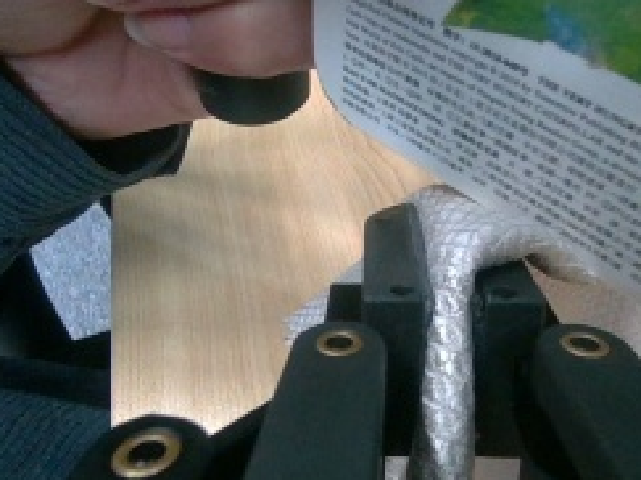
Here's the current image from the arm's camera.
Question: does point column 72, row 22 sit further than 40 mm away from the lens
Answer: yes

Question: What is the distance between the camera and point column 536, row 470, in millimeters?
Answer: 72 mm

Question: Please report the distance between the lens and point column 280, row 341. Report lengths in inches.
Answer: 8.0 in

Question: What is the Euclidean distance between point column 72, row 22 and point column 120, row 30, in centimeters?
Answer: 1.0 cm

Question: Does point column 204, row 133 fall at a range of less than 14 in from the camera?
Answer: yes

